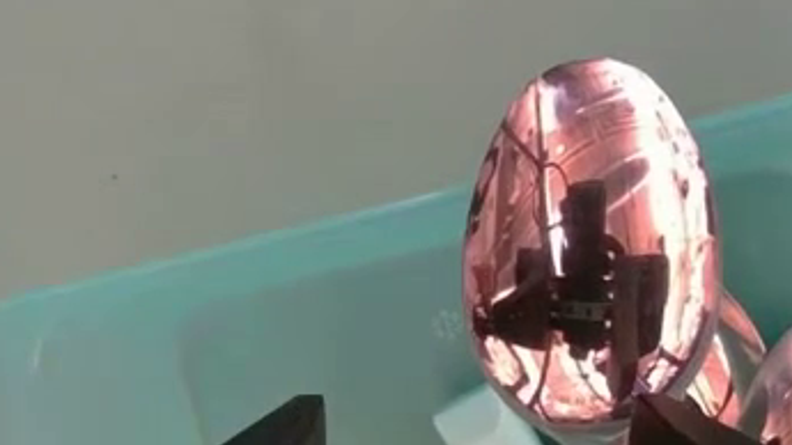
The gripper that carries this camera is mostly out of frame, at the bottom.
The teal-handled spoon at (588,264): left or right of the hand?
right

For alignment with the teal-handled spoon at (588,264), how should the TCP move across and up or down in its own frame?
0.014 m right, 0.022 m up

